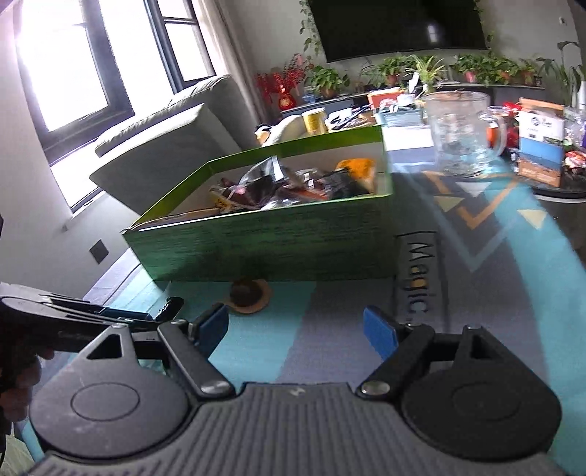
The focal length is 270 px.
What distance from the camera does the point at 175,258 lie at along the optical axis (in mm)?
253

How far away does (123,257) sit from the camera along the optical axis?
1.254 feet

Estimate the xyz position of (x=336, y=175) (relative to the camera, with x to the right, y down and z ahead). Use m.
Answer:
(0.040, -0.066, 0.259)

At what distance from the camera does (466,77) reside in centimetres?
177.3

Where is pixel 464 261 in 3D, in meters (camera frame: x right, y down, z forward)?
(0.132, 0.014, 0.184)

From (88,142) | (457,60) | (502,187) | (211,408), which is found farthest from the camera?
(457,60)

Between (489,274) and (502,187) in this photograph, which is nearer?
(489,274)

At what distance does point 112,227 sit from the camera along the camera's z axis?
112.3 cm

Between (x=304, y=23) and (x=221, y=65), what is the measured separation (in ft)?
2.856

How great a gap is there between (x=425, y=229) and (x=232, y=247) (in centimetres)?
17.3

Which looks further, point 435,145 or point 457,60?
point 457,60

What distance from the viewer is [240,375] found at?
0.161 metres

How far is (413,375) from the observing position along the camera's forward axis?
6.3 cm

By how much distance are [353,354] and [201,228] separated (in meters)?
0.152

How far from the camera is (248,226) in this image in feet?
0.661

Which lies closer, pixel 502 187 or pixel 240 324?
pixel 240 324

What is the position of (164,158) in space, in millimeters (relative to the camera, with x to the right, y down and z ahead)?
(-371, -238, 679)

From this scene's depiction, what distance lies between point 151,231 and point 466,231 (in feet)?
0.962

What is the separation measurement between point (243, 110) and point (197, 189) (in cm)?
44.2

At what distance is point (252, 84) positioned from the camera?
224.3cm

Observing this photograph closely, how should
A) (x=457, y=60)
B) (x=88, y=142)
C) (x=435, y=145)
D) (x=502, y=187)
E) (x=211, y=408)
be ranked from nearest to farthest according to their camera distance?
(x=211, y=408) → (x=502, y=187) → (x=435, y=145) → (x=88, y=142) → (x=457, y=60)

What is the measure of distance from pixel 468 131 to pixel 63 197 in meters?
1.375

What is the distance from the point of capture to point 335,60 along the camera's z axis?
6.889 ft
